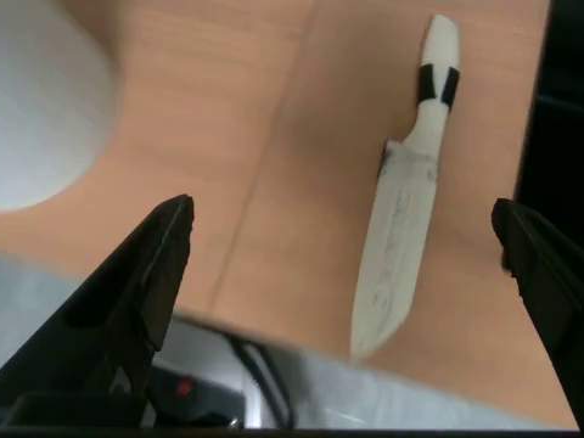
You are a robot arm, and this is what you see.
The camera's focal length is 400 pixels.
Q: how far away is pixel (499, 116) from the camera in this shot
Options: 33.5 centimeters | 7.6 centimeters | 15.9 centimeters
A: 33.5 centimeters
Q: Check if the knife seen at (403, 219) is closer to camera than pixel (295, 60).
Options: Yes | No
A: Yes
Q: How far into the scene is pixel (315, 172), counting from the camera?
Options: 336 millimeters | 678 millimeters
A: 336 millimeters
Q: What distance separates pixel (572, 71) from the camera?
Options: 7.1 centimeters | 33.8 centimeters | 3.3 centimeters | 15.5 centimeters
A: 33.8 centimeters
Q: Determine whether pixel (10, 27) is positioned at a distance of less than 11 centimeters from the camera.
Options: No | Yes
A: No
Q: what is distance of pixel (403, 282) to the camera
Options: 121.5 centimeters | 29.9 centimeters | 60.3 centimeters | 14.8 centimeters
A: 29.9 centimeters
